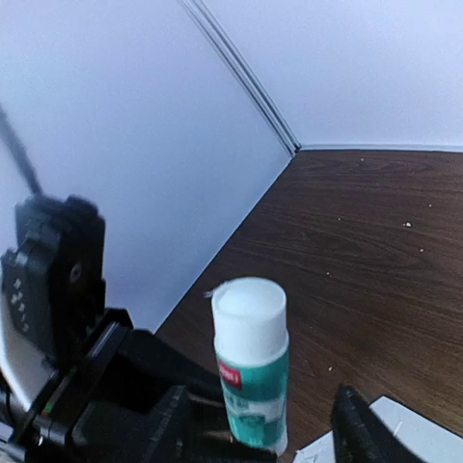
1. How far must you still advance to be level with the glue stick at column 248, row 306? Reply in plain English.
Close to 0.009 m.
2. Move the jaws to point at the glue stick: how far each way? Reply in plain English.
Translate 0.004 m left and 0.033 m up.
